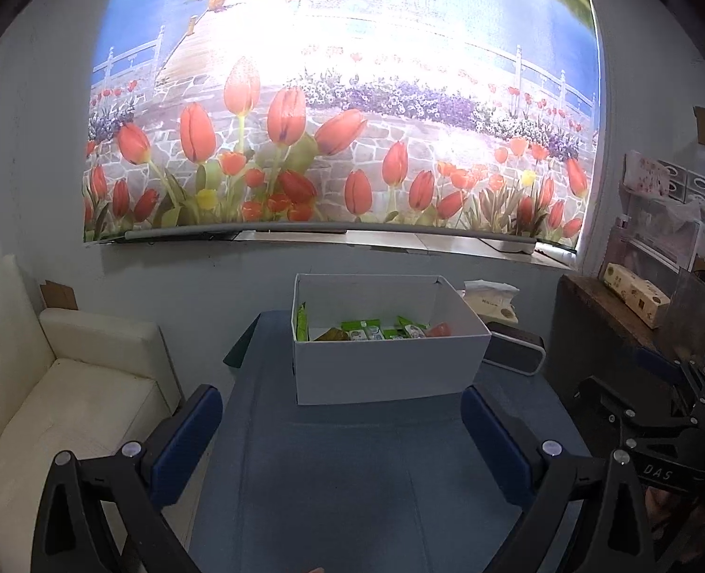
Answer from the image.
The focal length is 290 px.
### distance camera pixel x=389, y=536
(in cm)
23 cm

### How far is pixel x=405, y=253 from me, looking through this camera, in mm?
685 mm

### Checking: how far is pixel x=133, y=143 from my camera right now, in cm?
46 cm

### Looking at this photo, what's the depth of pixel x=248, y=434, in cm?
33 cm

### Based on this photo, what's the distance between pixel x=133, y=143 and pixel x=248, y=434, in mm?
656 mm

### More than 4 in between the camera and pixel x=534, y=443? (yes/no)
No

